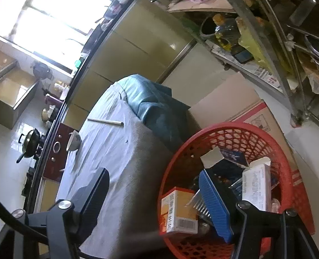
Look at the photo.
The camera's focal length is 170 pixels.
distance from camera to the thin metal rod near <106, 122> ... 59.6cm
the surface at <103, 250> camera range ... 29.0cm
estimated depth of the dark box near <229, 157> ... 27.1cm
